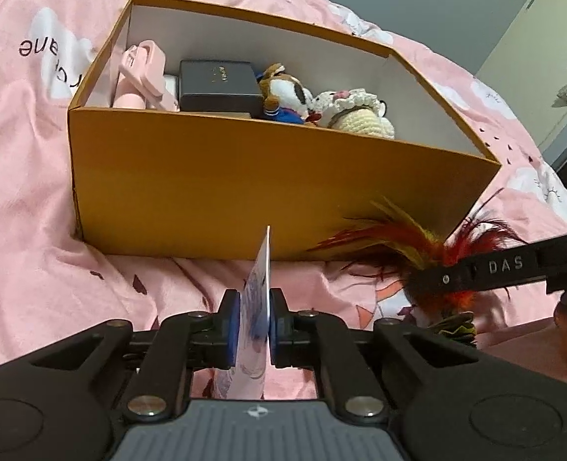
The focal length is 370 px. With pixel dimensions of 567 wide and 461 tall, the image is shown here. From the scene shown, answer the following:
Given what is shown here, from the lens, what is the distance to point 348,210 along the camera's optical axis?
0.25m

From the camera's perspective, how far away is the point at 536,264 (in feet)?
0.57

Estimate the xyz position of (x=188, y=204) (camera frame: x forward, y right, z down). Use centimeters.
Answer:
(21.4, -5.6, -1.5)

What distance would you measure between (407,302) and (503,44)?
272.8 centimetres

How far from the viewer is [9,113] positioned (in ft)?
0.72

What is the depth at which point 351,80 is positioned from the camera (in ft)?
1.32

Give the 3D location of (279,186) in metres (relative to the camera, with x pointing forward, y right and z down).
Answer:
(0.217, -0.002, -0.026)

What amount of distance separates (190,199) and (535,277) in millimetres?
209

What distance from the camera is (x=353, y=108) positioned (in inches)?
13.24

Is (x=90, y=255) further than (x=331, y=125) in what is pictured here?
No

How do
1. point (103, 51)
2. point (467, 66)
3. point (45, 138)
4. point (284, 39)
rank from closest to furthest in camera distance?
point (103, 51) → point (45, 138) → point (284, 39) → point (467, 66)

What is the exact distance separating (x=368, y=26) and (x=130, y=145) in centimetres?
101.1

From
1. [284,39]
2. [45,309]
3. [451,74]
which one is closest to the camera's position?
[45,309]

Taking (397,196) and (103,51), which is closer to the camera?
(103,51)

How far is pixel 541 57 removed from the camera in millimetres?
1786

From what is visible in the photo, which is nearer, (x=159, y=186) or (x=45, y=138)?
(x=159, y=186)

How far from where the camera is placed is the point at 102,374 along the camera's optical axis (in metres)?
0.07

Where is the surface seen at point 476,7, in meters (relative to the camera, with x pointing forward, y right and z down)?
(1.907, 1.337, -1.463)

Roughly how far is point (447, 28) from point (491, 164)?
94.69 inches

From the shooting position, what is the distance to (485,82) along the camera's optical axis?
2261 mm

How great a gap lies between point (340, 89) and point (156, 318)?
32.6cm

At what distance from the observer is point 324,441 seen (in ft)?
0.17

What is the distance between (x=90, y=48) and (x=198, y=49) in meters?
0.11
